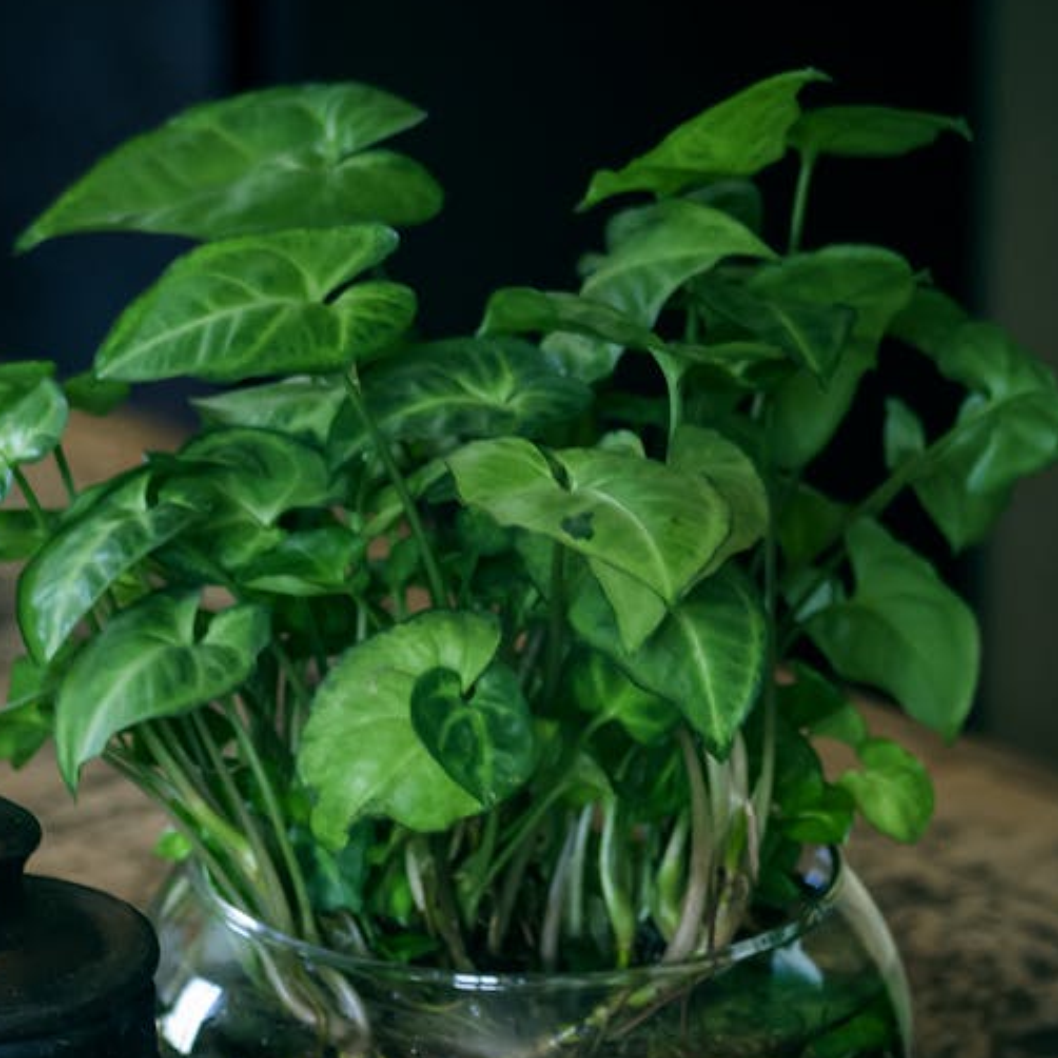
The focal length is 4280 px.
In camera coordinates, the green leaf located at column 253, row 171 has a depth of 89 centimetres.
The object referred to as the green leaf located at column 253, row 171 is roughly 8 centimetres long.
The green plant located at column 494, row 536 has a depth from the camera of 86 centimetres.
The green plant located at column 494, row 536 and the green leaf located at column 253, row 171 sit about 10 centimetres from each other.
